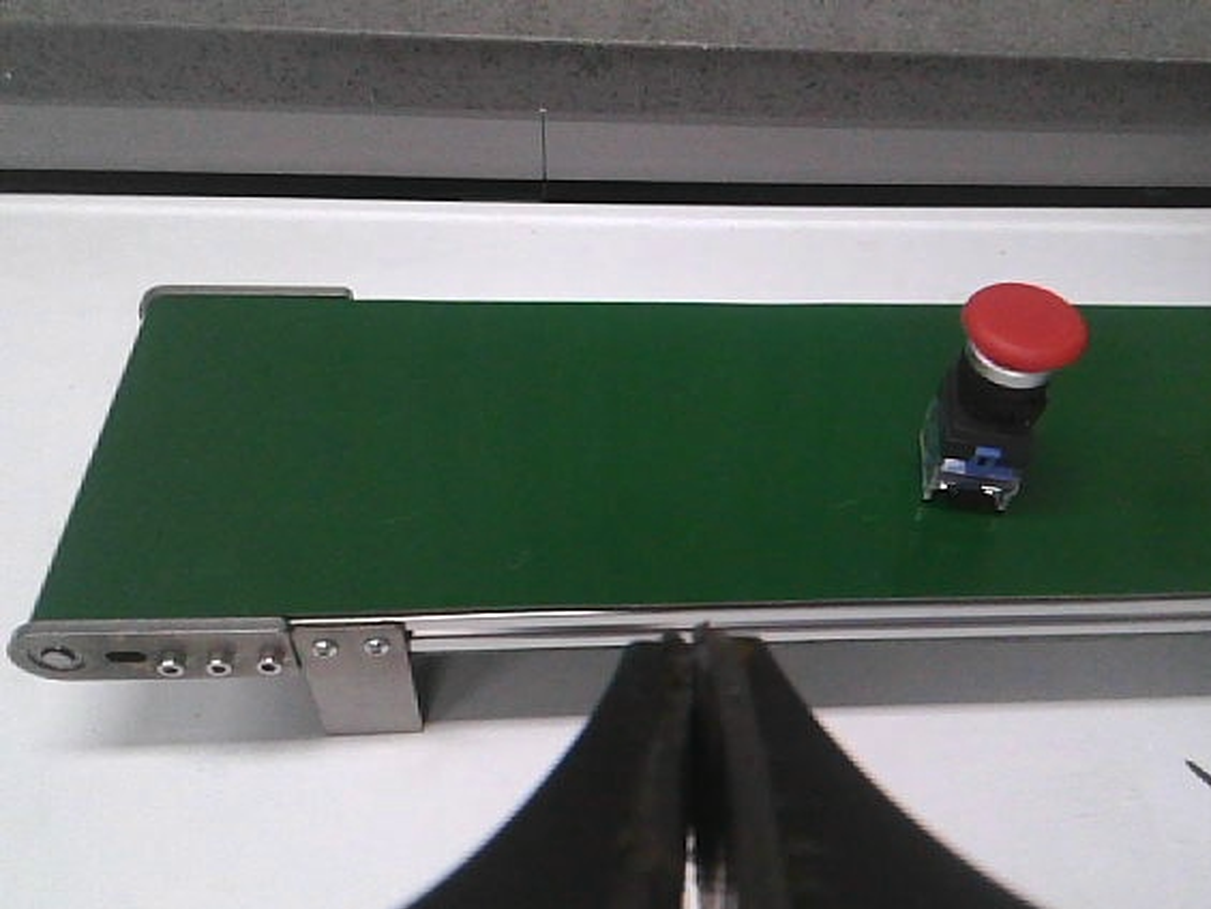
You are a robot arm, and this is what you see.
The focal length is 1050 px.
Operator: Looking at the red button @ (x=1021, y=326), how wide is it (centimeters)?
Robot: 3.7 centimeters.
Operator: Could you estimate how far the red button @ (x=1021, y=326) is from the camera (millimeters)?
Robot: 335 millimeters.
